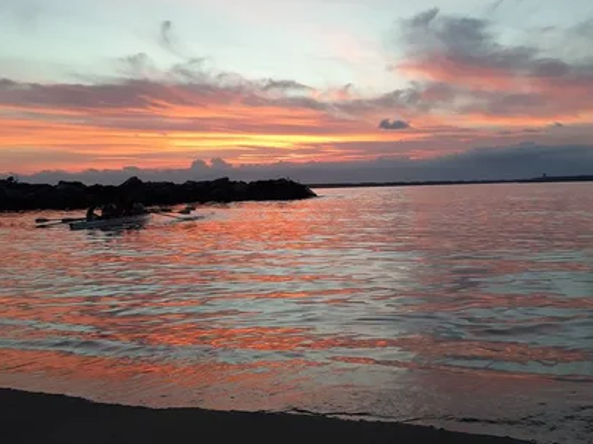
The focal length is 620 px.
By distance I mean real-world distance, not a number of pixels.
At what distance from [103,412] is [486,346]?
6236 mm

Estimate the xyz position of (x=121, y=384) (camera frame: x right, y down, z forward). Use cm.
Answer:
(-239, 223, 868)

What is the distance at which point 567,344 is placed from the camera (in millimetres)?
10164

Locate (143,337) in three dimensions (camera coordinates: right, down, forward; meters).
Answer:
(-2.84, 2.15, 11.75)

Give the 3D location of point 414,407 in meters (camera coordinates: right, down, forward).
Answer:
(1.39, 2.20, 7.25)

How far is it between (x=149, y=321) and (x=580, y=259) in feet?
51.3

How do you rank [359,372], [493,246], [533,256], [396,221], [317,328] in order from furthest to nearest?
[396,221], [493,246], [533,256], [317,328], [359,372]

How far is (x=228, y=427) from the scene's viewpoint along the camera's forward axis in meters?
6.46

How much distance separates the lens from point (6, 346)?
11.3 metres

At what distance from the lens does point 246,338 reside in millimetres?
11345

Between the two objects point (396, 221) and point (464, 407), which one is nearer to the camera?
point (464, 407)

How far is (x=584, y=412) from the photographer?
6.91 meters

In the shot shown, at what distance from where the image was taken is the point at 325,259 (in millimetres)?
24553

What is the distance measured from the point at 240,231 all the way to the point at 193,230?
12.4ft

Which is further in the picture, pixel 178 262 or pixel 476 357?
pixel 178 262

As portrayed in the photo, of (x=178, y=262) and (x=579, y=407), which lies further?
(x=178, y=262)

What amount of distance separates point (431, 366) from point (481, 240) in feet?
73.5

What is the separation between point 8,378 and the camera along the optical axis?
359 inches

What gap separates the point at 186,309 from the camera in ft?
47.8

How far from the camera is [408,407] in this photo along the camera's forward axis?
23.8ft

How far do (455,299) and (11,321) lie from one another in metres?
10.0

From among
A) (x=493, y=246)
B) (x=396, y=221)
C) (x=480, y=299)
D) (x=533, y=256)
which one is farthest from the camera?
(x=396, y=221)

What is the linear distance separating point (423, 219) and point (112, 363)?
43.2 meters
